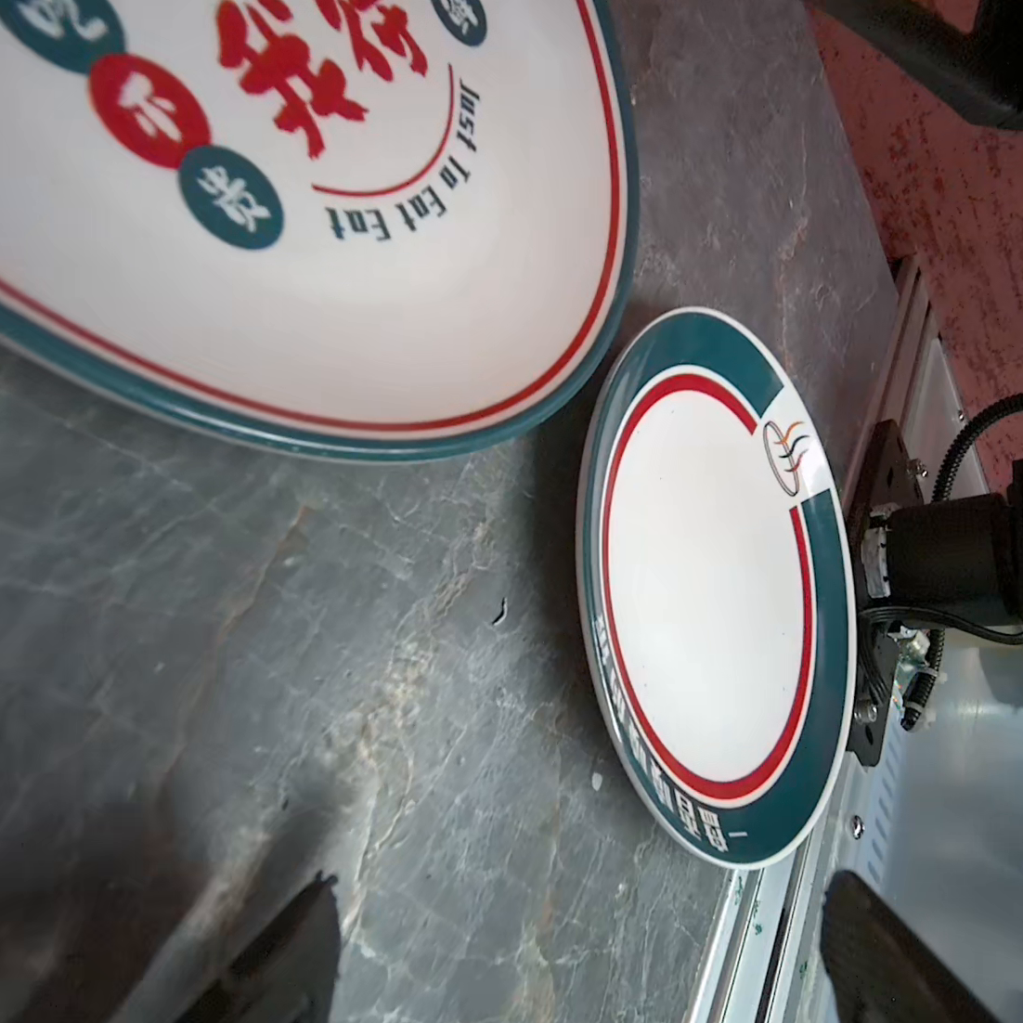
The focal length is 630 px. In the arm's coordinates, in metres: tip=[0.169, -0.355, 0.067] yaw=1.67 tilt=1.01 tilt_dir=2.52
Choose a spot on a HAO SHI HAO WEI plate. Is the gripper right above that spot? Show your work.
HAO SHI HAO WEI plate: pixel (715, 586)
Spot straight below the gripper: (385, 847)
Error right in the picture ~ 0.124 m
Error up in the picture ~ 0.067 m
Picture right, in the arm's axes = (cos(yaw), sin(yaw)) = (cos(1.67), sin(1.67)) = (-0.099, 0.995)
Picture up, in the arm's axes = (-sin(yaw), cos(yaw)) = (-0.995, -0.099)
Move = error right * picture right + error up * picture up = 0.124 * (-0.099, 0.995) + 0.067 * (-0.995, -0.099) = (-0.079, 0.117) m
Target = tip + move = (0.169, -0.355) + (-0.079, 0.117) = (0.090, -0.238) m
Length of the move = sqrt((-0.079)**2 + 0.117**2) = 0.141 m
Lined up (within 0.02 m)? 0.141 >= 0.02, so no
